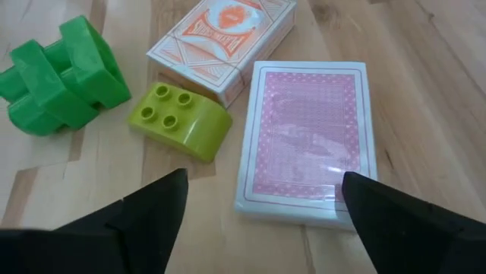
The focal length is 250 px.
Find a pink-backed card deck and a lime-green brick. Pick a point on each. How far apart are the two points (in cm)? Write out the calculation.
Pink-backed card deck: at (304, 141), depth ≈ 12.5 cm
Lime-green brick: at (180, 120), depth ≈ 14.0 cm
Offset in the image plane ≈ 6.7 cm
Depth offset = 14.0 − 12.5 = 1.5 cm
Straight-line distance = √(offset in the image plane² + depth offset²) = √(6.7² + 1.5²) = 6.9 cm
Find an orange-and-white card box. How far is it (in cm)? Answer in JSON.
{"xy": [222, 41], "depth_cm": 16.4}
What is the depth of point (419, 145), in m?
0.14
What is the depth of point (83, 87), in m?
0.15
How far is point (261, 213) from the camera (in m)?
0.11
